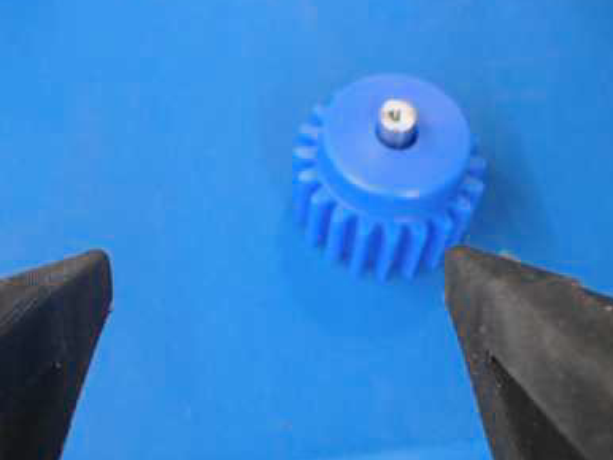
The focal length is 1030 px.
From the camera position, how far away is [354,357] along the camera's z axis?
335mm

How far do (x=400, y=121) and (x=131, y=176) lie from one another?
0.102 metres

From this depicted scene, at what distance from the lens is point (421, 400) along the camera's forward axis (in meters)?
0.329

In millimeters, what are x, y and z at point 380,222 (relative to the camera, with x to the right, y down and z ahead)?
(23, -2, 329)

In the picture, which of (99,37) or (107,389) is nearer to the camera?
(107,389)

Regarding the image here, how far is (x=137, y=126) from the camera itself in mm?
376

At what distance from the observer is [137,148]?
37.1 centimetres

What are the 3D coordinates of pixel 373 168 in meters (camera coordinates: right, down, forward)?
(0.021, -0.019, 0.321)

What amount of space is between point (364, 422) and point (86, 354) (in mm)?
191

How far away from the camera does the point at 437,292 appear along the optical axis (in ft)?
1.146

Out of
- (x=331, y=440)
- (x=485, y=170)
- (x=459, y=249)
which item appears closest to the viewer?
(x=459, y=249)

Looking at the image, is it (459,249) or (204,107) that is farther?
(204,107)

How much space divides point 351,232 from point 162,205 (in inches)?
2.72

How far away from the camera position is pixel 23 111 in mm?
376

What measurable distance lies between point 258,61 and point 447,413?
0.504 feet

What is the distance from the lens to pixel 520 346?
0.393 feet

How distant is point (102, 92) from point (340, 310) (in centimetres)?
12.3

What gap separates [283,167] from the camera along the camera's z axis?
371 millimetres

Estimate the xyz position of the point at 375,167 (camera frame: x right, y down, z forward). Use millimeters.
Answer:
(21, -20, 321)

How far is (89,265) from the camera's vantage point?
0.471 feet

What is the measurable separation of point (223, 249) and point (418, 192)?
0.242ft

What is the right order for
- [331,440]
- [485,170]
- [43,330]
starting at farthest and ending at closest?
[485,170], [331,440], [43,330]

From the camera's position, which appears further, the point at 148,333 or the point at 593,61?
the point at 593,61
